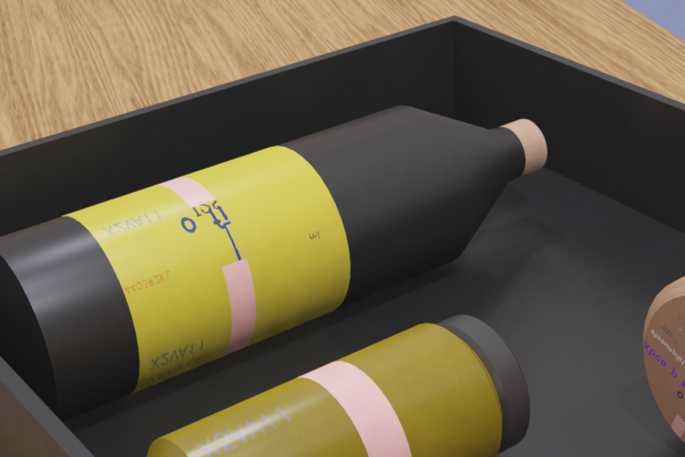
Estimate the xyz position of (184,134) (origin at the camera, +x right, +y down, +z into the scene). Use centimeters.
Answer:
(-9.0, -5.4, 78.1)

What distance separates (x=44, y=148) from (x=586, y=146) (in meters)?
0.31

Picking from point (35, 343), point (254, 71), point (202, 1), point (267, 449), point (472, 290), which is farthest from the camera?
point (202, 1)

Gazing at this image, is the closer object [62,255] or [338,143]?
[62,255]

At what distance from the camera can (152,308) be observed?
23.64 inches

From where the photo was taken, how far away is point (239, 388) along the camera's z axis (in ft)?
2.12

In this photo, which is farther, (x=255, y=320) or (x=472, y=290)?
(x=472, y=290)

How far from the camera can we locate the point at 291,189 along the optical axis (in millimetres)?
647

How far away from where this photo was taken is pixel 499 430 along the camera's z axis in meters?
0.55

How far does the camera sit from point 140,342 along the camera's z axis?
60.0cm

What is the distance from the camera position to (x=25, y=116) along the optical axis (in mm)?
956

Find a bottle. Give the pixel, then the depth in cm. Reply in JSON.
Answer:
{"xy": [245, 250], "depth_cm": 62.5}

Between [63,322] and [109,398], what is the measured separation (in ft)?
0.17

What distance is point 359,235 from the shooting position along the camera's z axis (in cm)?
65.7

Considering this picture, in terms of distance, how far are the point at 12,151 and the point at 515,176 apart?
0.27 m

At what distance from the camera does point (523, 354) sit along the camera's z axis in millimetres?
662

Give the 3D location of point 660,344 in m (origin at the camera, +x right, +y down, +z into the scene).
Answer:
(0.134, 0.049, 0.576)

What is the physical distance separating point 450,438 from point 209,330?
138mm
